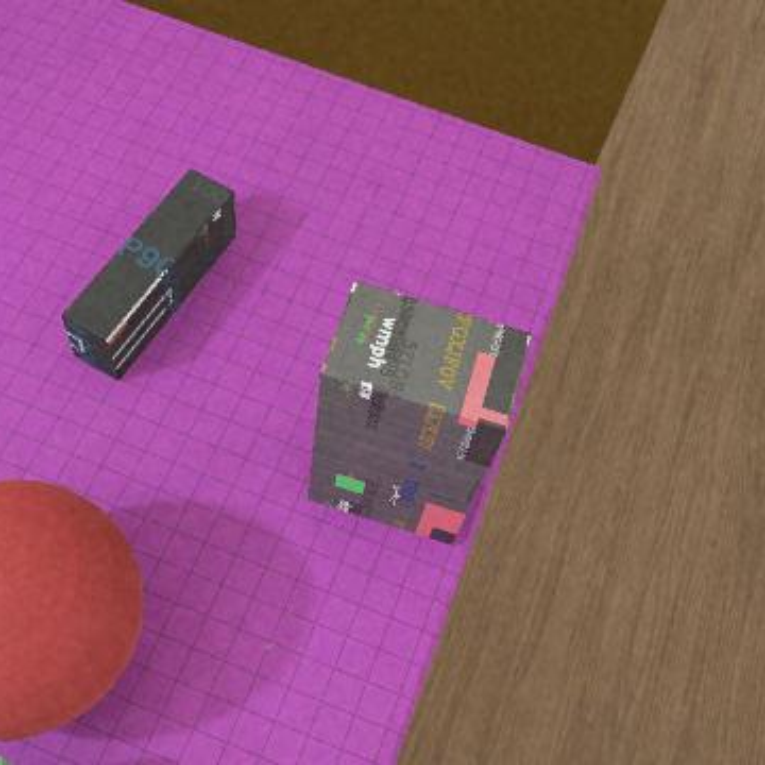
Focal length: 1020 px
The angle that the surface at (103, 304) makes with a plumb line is 90 degrees.
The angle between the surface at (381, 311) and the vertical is 90 degrees.
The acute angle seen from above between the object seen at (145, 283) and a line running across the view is 61 degrees.
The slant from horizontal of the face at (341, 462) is 90 degrees.
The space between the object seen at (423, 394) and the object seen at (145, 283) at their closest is 0.07 meters.
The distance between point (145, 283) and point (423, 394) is 0.12 meters.
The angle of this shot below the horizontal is 61 degrees.
